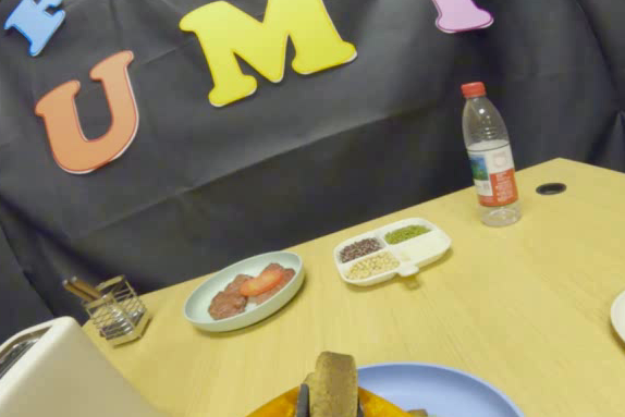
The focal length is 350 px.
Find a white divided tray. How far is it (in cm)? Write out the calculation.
Pixel: (394, 252)
Endpoints: (338, 270), (446, 234)
Span in pixels = sqrt((446 - 338)**2 + (270 - 234)**2) = 114 px
Physical span ~ 17.1 cm
Distance = focal length * physical span / span in pixels = 350 * 17.1 / 114 = 52.5 cm
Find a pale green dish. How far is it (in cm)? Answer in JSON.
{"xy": [240, 301], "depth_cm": 49.9}
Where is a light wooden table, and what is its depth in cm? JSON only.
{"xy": [540, 316], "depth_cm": 28.2}
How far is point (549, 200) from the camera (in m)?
0.527
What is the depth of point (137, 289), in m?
0.813
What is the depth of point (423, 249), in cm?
48.0
